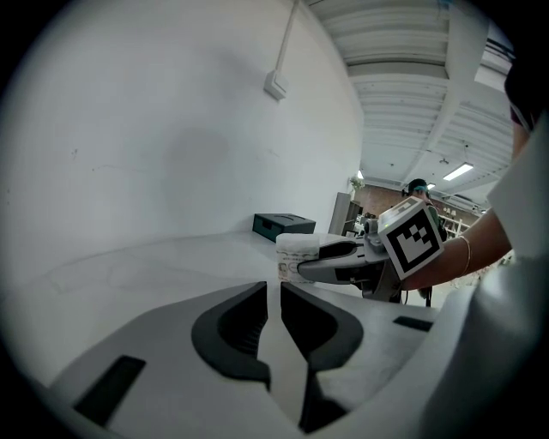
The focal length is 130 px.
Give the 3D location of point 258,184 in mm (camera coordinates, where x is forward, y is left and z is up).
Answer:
(474, 59, 133)

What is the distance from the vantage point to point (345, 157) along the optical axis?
1.140m

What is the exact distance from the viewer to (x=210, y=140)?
0.302 meters

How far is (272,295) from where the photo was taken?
0.679 feet

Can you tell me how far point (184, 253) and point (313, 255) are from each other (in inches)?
11.09

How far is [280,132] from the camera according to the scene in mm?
467

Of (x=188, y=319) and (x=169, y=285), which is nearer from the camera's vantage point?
(x=188, y=319)

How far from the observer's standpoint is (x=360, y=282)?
16.2cm

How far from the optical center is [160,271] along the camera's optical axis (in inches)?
7.51

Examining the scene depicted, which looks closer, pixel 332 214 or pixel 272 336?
pixel 272 336

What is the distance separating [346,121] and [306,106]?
814mm

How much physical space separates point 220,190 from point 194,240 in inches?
6.55

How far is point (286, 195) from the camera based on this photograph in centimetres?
61.3

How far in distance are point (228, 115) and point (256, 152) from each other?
0.150m

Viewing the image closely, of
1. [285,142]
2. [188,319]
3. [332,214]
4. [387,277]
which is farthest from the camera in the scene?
[332,214]

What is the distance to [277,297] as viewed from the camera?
0.667ft

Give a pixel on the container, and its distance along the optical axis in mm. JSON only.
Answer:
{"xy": [296, 256], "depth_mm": 195}

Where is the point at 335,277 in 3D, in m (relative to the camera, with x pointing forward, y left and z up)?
(0.156, -0.082, -0.077)
